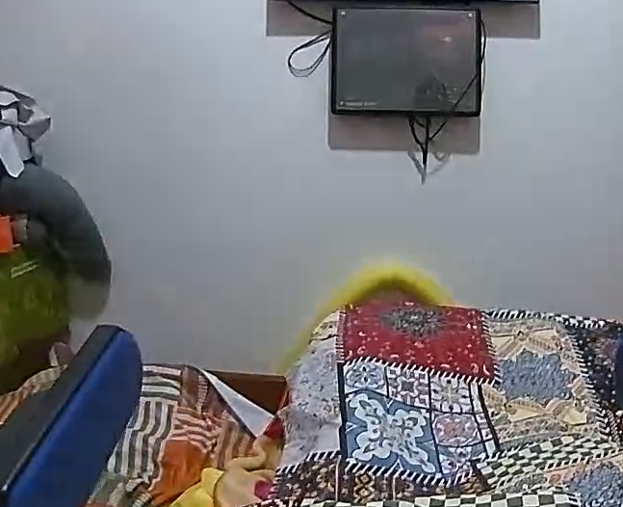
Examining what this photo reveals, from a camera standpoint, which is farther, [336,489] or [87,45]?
[87,45]

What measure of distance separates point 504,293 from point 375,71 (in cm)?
73.1

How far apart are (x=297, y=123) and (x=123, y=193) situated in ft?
1.865

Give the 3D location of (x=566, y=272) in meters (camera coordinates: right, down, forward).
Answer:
(0.734, 0.069, 1.610)

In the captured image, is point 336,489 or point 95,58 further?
point 95,58

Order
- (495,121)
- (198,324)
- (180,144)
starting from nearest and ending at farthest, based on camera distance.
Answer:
1. (495,121)
2. (180,144)
3. (198,324)

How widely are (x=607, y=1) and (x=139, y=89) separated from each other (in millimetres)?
1382

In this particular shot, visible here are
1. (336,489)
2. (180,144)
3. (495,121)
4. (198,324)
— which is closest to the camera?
(336,489)

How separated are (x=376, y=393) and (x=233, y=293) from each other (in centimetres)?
101.1

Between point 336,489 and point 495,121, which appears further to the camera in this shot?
point 495,121

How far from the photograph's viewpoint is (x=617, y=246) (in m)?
1.570

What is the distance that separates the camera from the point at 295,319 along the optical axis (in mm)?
1749

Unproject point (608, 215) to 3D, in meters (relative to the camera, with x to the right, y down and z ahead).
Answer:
(0.849, -0.091, 1.552)

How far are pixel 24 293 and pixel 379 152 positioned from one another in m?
1.071

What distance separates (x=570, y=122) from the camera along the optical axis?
1.504m

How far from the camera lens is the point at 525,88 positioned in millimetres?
1499

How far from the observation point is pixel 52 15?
1629 millimetres

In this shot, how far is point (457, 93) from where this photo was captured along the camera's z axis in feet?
4.790

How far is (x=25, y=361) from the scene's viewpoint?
1.511 m

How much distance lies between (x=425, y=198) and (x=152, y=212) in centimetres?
79.6

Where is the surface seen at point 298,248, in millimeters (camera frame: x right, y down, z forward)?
(-36, -15, 1694)

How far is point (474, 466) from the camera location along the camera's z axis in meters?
0.712

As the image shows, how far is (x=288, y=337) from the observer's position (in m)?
1.767
